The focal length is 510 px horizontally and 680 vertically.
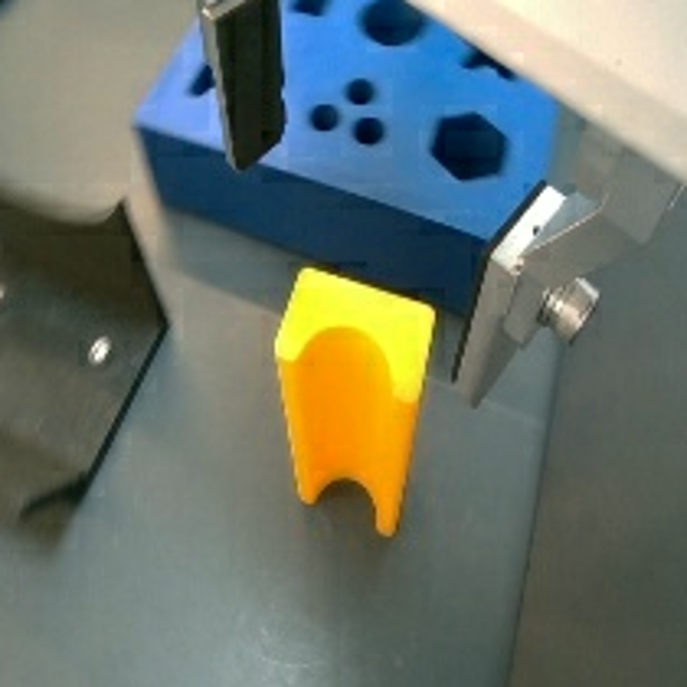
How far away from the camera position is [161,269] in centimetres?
30.8

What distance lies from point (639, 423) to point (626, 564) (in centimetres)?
4.7

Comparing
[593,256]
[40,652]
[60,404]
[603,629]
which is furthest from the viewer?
[60,404]

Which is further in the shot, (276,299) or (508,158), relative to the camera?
(276,299)

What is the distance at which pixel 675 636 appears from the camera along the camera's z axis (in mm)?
171

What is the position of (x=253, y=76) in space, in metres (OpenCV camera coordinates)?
(-0.025, -0.056, 0.140)

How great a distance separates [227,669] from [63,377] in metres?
0.145

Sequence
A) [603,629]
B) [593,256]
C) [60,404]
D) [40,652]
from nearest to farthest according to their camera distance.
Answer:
[593,256] → [603,629] → [40,652] → [60,404]

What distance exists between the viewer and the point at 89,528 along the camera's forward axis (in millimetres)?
242

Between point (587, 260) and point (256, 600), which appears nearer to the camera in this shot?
point (587, 260)

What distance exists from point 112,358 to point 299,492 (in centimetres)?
11.7

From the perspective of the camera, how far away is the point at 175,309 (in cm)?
29.6

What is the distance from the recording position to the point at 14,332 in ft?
0.923

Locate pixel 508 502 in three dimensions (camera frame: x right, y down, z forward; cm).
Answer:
(7.9, 5.7, 24.6)

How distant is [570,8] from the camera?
0.065 metres

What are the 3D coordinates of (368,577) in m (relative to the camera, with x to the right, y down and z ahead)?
(0.011, 0.080, 0.232)

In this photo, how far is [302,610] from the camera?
8.89 inches

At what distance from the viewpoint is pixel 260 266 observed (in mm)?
307

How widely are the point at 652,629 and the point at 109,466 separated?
240 mm

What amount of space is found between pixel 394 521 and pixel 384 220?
114 mm

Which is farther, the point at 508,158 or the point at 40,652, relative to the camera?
the point at 508,158

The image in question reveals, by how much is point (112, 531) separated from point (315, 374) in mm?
133

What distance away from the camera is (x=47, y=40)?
0.410 metres
